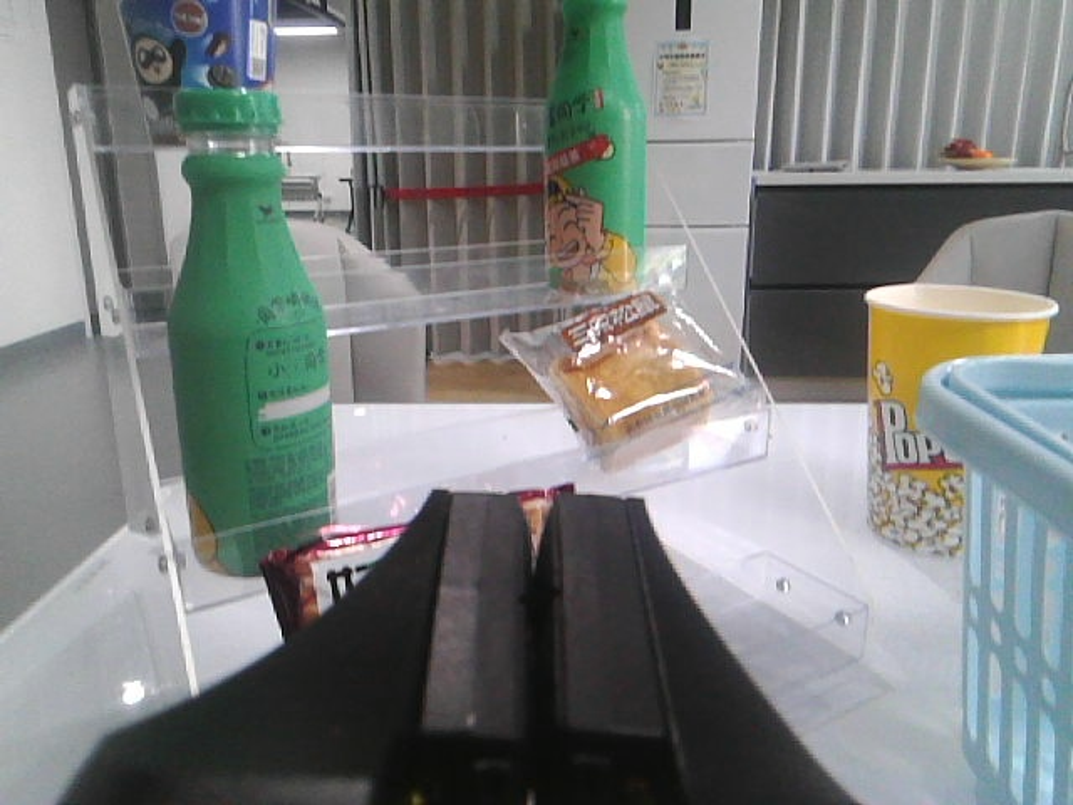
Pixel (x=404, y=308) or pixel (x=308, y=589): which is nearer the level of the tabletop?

Pixel (x=308, y=589) is lower.

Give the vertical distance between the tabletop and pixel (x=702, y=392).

Its height is 14.9 cm.

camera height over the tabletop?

It's 28.3 cm up.

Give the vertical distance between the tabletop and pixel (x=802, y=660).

Its height is 0.0 cm.

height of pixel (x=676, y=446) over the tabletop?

Its height is 11.9 cm.

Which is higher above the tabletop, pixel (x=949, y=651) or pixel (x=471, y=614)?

Pixel (x=471, y=614) is higher.

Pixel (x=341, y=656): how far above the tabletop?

It's 23.8 cm up.

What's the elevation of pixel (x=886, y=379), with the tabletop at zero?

It's 12.5 cm up.

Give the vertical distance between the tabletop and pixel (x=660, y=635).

Its height is 23.5 cm.

